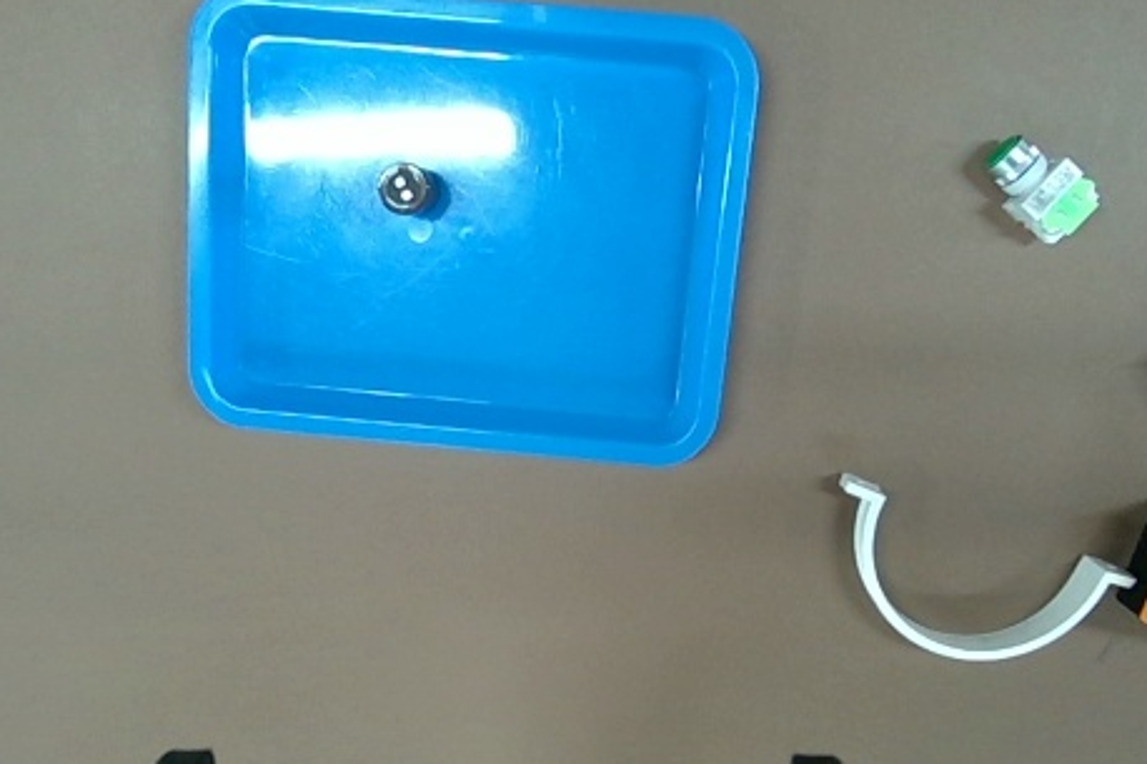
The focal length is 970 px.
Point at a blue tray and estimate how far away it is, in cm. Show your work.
Position in the image: (542, 314)
Edges: (192, 197), (738, 246)
Size in pixels = √((738 − 192)² + (246 − 197)²) = 548 px
Real size ≈ 33.0 cm
Distance = focal length × real size ÷ size in pixels = 970 × 33.0 ÷ 548 = 58.4 cm
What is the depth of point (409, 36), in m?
0.576
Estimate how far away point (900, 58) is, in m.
0.575
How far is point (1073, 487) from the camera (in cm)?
63.0
